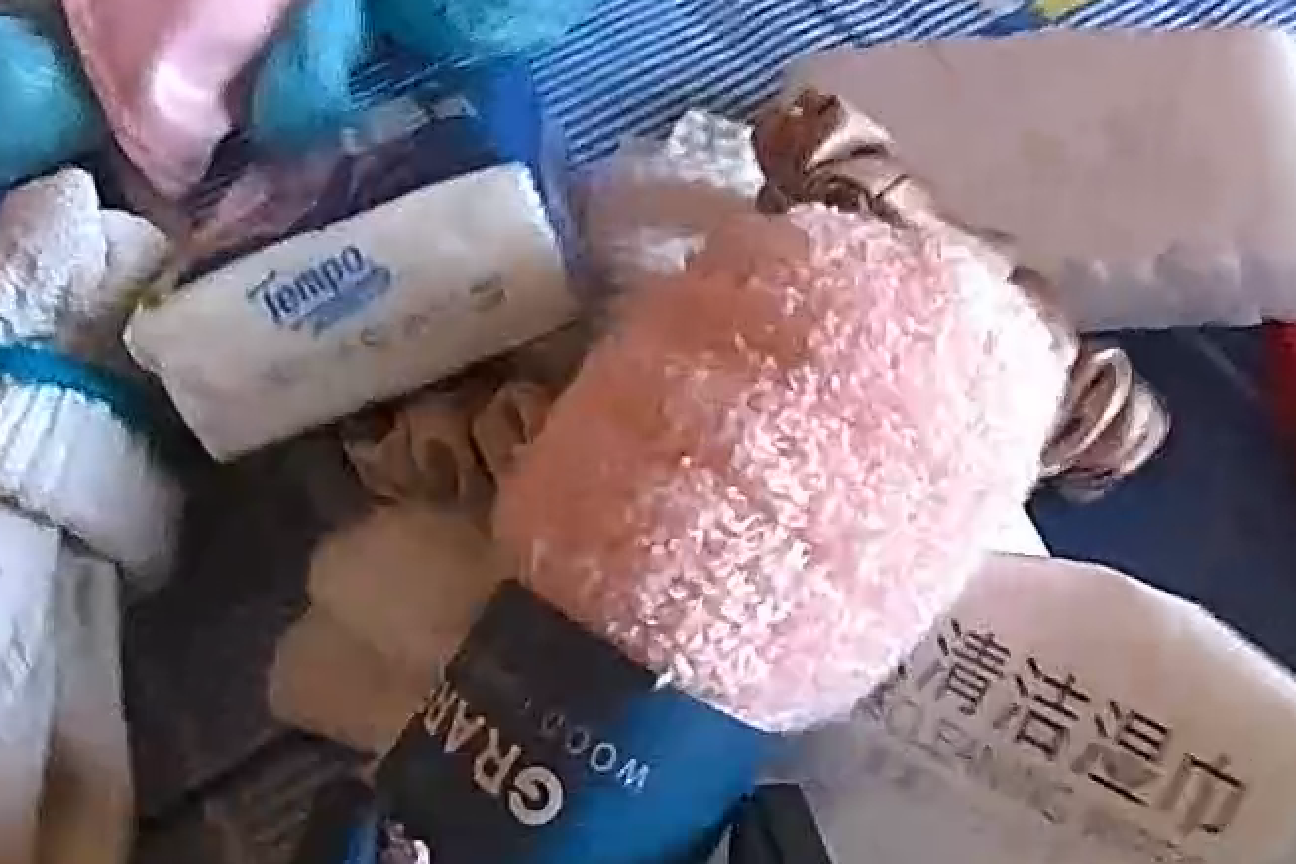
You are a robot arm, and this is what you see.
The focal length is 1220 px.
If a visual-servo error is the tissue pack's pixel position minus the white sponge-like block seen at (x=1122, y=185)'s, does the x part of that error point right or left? left
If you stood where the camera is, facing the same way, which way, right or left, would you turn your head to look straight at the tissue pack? left
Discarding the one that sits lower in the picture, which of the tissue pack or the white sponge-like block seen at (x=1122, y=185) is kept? the white sponge-like block
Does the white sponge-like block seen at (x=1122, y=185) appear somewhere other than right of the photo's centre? no
